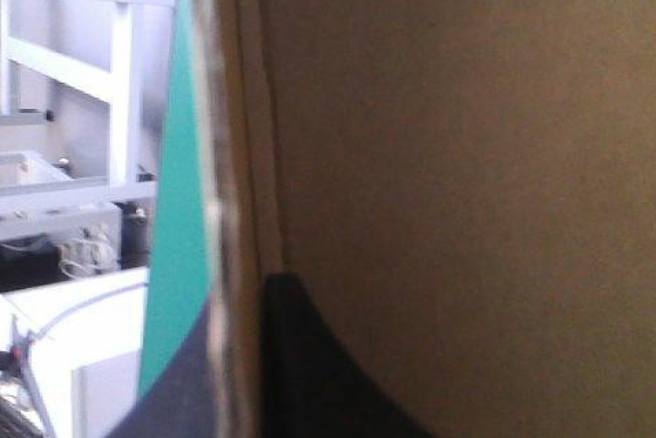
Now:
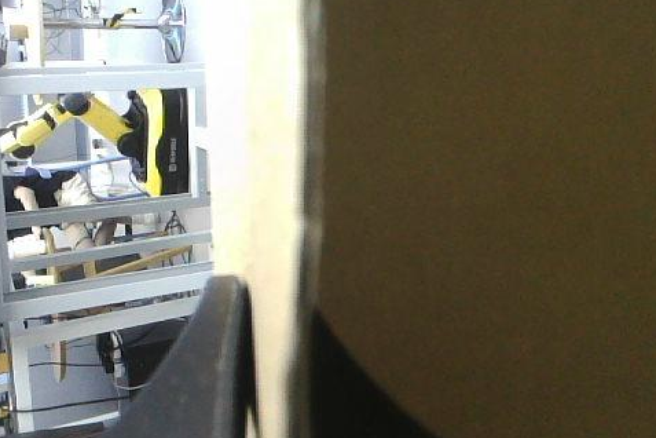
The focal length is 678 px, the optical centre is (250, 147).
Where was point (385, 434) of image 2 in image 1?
on the gripper
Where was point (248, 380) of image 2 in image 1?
on the gripper
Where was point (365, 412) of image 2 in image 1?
on the gripper
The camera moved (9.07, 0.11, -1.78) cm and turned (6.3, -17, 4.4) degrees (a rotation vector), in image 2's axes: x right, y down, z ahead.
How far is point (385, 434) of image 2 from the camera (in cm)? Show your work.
Same point in image 1: it moves with the camera, so can't triangulate
Depth ≈ 7.0 cm
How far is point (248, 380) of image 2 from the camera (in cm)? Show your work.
Same point in image 1: it moves with the camera, so can't triangulate
Depth ≈ 9.7 cm
